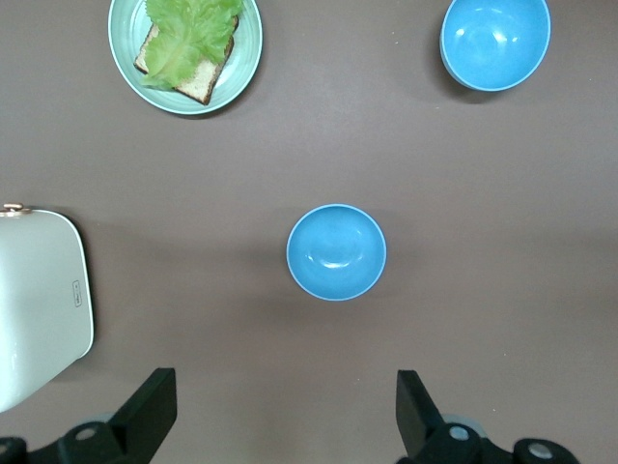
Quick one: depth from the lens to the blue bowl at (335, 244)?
55.3 centimeters
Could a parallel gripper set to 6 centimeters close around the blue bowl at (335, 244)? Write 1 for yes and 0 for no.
0
